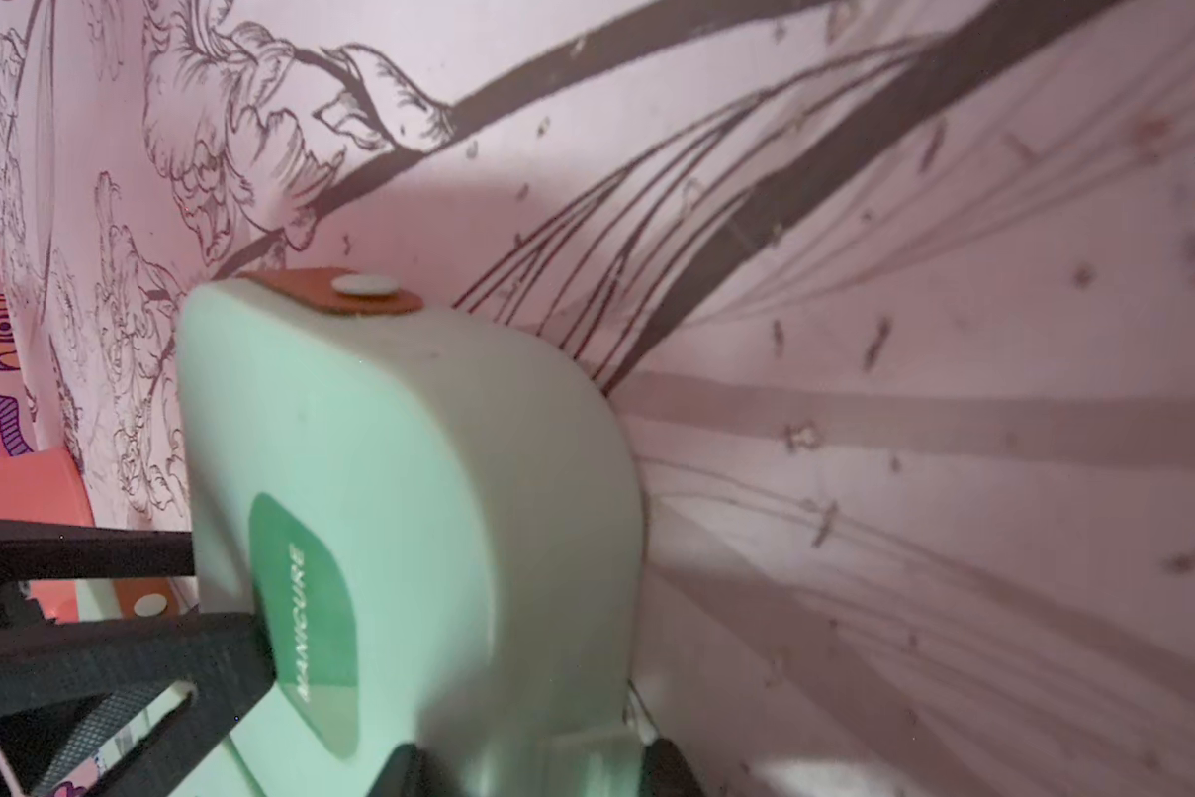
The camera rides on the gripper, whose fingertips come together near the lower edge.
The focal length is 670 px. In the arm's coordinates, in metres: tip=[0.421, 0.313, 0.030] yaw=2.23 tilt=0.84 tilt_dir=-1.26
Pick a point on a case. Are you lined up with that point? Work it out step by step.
Case: pixel (422, 457)
Spot straight below the gripper: (539, 782)
Error right in the picture ≈ -0.009 m
Error up in the picture ≈ 0.046 m
Picture right, in the arm's axes = (cos(yaw), sin(yaw)) = (cos(2.23), sin(2.23)) = (-0.612, 0.790)
Picture up, in the arm's axes = (-sin(yaw), cos(yaw)) = (-0.790, -0.612)
Move = error right × picture right + error up × picture up = -0.009 × (-0.612, 0.790) + 0.046 × (-0.790, -0.612) = (-0.031, -0.035) m
Target = tip + move = (0.421, 0.313) + (-0.031, -0.035) = (0.390, 0.278) m
Distance to move = √((-0.031)² + (-0.035)²) = 0.047 m
Lined up (within 0.02 m)? 0.047 ≥ 0.02, so no
